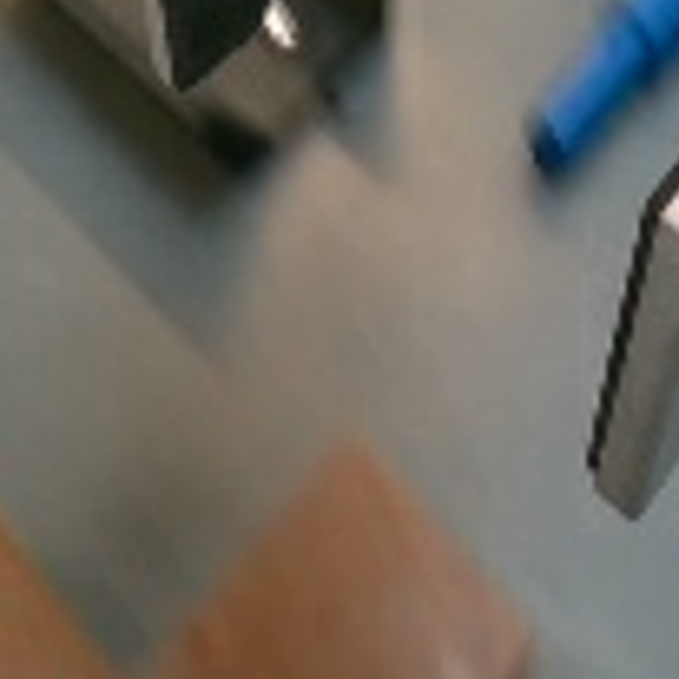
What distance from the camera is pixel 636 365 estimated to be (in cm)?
12.5

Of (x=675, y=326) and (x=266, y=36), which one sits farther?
(x=266, y=36)

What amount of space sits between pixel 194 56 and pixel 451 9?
209 mm

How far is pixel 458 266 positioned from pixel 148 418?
0.321 ft

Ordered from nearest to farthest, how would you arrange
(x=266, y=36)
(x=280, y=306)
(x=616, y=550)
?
(x=616, y=550)
(x=280, y=306)
(x=266, y=36)

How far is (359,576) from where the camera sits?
233mm

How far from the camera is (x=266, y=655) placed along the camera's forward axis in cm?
22.5

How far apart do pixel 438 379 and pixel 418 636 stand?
7.9 centimetres

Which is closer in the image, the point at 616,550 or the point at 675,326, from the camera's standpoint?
the point at 675,326

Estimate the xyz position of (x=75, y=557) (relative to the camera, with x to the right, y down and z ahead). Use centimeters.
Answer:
(-6.9, 4.3, 27.0)

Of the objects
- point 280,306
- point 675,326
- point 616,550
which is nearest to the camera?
point 675,326

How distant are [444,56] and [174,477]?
0.146 meters

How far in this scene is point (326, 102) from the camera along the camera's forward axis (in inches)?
13.44

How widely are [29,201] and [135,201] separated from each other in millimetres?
33

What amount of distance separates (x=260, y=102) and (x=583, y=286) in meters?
0.110

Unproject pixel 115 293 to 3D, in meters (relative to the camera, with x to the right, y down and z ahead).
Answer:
(-0.066, -0.010, 0.308)

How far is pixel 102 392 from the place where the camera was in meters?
0.293

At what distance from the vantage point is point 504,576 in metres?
0.266

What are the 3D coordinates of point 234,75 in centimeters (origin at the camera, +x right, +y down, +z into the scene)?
(-3.4, -6.4, 33.8)

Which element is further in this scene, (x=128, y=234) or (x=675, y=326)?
(x=128, y=234)

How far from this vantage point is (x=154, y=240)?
0.317m

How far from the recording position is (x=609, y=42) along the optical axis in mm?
330

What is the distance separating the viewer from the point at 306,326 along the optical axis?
0.302 m
